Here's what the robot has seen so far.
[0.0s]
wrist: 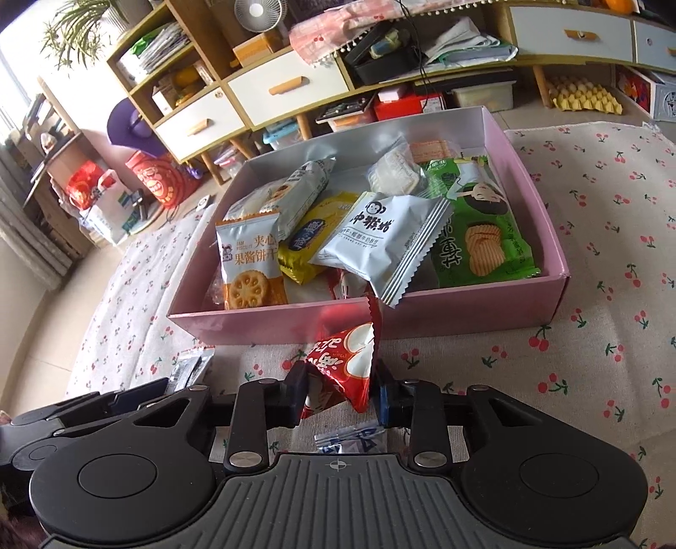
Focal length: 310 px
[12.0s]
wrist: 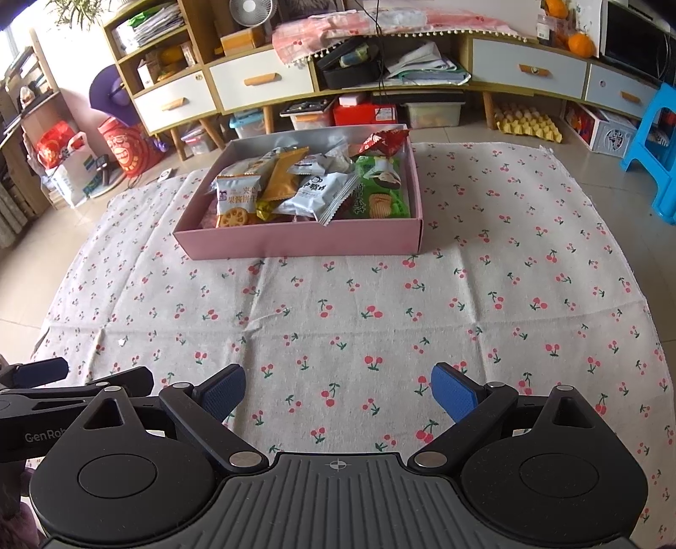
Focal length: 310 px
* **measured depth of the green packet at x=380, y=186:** 29.1 cm
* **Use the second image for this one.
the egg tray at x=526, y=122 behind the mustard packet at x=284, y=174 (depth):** 63.9 cm
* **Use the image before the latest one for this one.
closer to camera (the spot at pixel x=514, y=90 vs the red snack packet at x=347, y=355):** the red snack packet at x=347, y=355
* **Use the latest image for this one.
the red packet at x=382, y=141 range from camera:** 31.7 cm
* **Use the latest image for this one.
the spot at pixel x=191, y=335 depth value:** 27.2 cm
